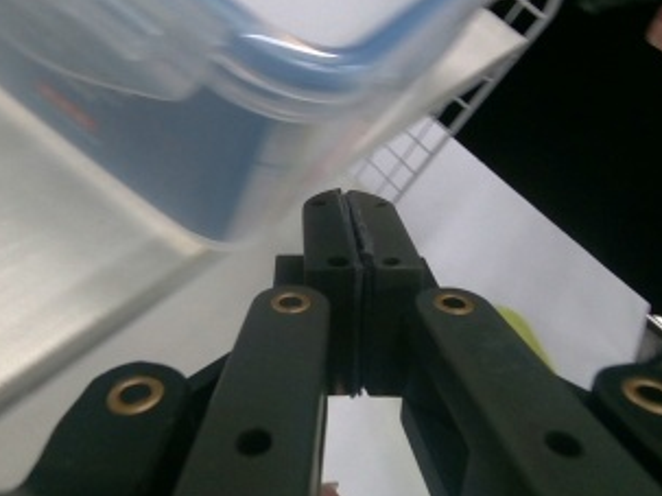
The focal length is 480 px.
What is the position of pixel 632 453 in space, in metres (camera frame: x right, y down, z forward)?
(0.035, 0.024, 0.057)

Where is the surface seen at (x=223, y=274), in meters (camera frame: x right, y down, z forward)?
(-0.078, 0.019, 0.341)

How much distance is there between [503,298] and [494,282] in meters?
0.017

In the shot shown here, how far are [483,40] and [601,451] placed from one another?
0.280 m

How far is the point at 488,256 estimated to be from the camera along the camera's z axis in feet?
1.612

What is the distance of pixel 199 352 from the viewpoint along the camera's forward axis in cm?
30.5

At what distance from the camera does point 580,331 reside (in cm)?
48.1

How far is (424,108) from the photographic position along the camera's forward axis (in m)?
0.220

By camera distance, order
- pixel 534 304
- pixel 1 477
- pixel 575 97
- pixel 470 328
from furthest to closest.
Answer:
pixel 575 97
pixel 534 304
pixel 1 477
pixel 470 328

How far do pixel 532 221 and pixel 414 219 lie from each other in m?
0.166

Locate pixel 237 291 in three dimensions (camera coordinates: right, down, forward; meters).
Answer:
(-0.068, 0.031, 0.339)

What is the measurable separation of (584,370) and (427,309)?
1.481 feet

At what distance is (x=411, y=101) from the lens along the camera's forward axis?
0.212m

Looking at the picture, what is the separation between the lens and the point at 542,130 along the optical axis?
94.1cm

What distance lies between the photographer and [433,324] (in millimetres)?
73

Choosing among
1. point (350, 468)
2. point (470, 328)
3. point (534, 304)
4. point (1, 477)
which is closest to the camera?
point (470, 328)

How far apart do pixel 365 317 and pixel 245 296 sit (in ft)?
0.858

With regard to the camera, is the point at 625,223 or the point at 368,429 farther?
the point at 625,223

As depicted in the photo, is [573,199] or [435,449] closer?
[435,449]

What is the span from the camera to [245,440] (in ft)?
0.174

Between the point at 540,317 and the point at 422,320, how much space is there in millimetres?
444

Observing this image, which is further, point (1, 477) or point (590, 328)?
point (590, 328)

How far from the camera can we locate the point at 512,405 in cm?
5.7
